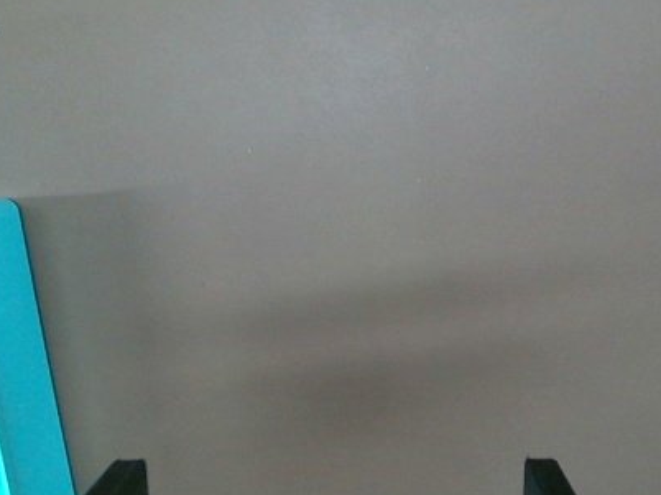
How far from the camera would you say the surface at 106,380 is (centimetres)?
59.3 cm
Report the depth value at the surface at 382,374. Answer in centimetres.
57.3 cm
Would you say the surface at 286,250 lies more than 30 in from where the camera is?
no
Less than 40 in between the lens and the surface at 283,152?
yes
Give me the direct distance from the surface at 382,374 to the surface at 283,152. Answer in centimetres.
21.5 cm
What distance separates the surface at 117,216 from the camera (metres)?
0.569 m
